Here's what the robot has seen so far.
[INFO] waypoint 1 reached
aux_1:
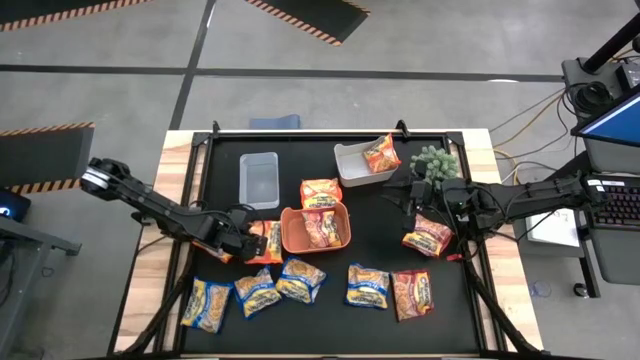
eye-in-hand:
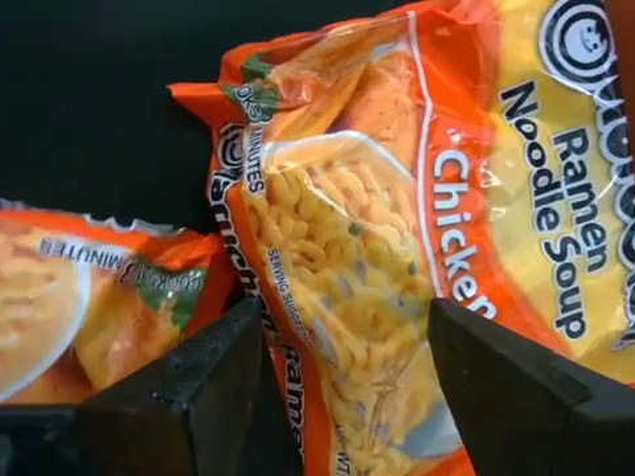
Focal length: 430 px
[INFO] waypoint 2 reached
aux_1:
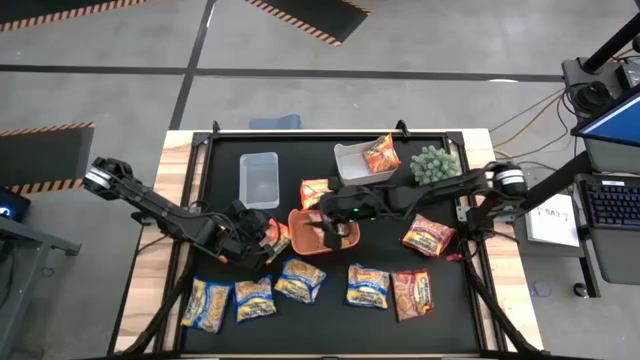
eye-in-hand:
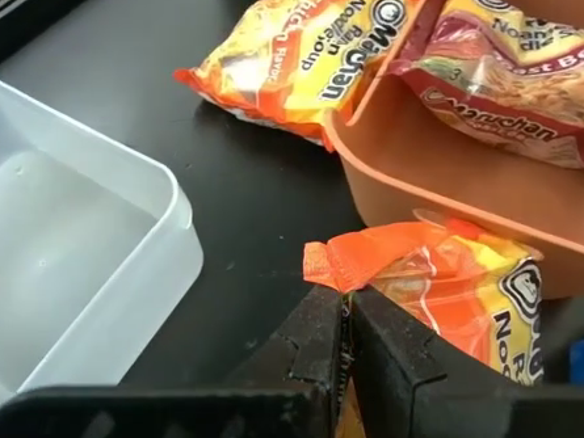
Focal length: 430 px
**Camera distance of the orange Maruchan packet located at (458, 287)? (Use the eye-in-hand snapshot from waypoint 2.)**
Along the camera's viewing axis, the orange Maruchan packet located at (458, 287) is 12.0 centimeters out.

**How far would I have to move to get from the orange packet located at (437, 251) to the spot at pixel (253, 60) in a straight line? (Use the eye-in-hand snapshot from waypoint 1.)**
Between the orange packet located at (437, 251) and the spot at pixel (253, 60), the distance is 6.7 centimeters.

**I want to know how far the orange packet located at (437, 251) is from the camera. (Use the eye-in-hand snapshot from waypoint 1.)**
The photo places the orange packet located at (437, 251) at a depth of 10.5 centimeters.

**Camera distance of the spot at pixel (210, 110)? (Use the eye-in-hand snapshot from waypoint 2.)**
The z-distance from the camera to the spot at pixel (210, 110) is 28.6 centimeters.

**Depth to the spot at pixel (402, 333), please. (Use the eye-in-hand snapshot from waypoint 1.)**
From where the picture was taken, the spot at pixel (402, 333) is about 10.4 centimeters away.

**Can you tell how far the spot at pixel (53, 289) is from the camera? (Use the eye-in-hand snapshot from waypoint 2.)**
The depth of the spot at pixel (53, 289) is 23.7 centimeters.

